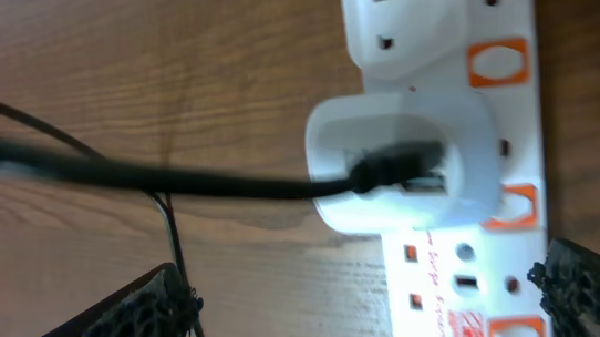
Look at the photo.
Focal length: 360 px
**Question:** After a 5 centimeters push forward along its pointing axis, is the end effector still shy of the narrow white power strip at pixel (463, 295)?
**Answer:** no

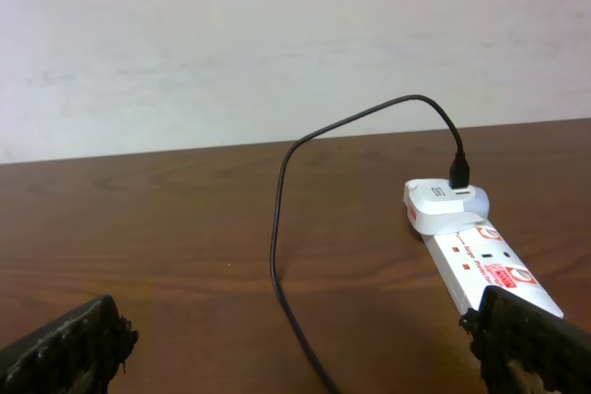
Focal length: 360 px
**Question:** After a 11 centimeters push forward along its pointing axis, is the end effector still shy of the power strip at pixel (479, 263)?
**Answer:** yes

